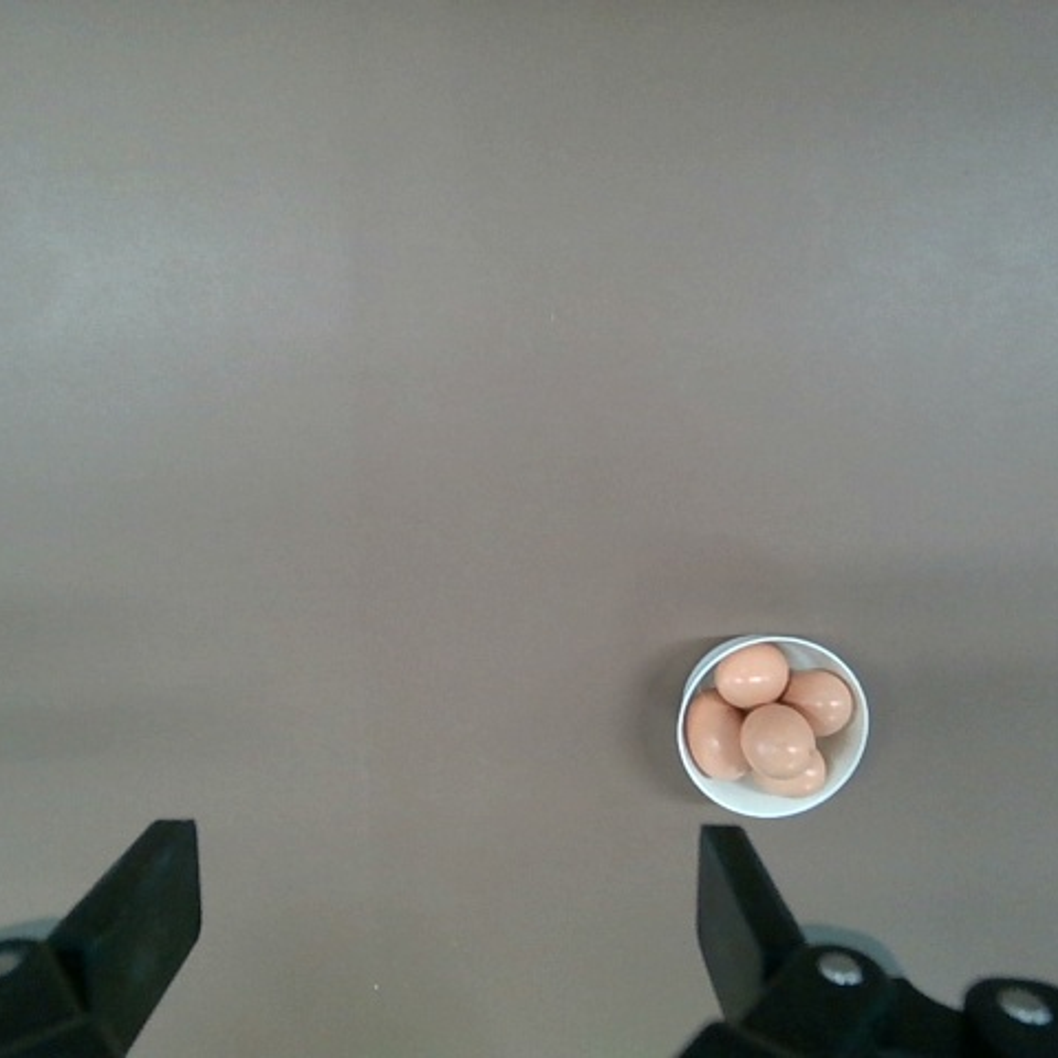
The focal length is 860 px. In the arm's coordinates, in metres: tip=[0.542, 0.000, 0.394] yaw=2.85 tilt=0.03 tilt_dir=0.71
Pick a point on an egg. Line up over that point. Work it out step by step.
Egg: at (710, 726)
Where the gripper would land: (499, 539)
Gap right in the image ≈ 0.129 m
Gap up in the image ≈ -0.112 m
Image right, in the arm's axes = (cos(yaw), sin(yaw)) = (cos(2.85), sin(2.85)) = (-0.958, 0.287)
Image up, in the arm's axes = (-sin(yaw), cos(yaw)) = (-0.287, -0.958)
Move = gap right * image right + gap up * image up = 0.129 * (-0.958, 0.287) + (-0.112) * (-0.287, -0.958) = (-0.091, 0.144) m
New position = tip + move = (0.542, 0.000) + (-0.091, 0.144) = (0.451, 0.144) m
Length of the move = sqrt((-0.091)^2 + 0.144^2) = 0.170 m
Lined up already (within 0.02 m)? 0.170 >= 0.02, so no
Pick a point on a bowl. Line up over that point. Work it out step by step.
Bowl: at (843, 748)
Where the gripper would land: (499, 539)
Gap right in the image ≈ 0.213 m
Gap up in the image ≈ -0.129 m
Image right, in the arm's axes = (cos(yaw), sin(yaw)) = (cos(2.85), sin(2.85)) = (-0.958, 0.287)
Image up, in the arm's axes = (-sin(yaw), cos(yaw)) = (-0.287, -0.958)
Move = gap right * image right + gap up * image up = 0.213 * (-0.958, 0.287) + (-0.129) * (-0.287, -0.958) = (-0.167, 0.185) m
New position = tip + move = (0.542, 0.000) + (-0.167, 0.185) = (0.375, 0.185) m
Length of the move = sqrt((-0.167)^2 + 0.185^2) = 0.249 m
Lined up already (within 0.02 m)? 0.249 >= 0.02, so no
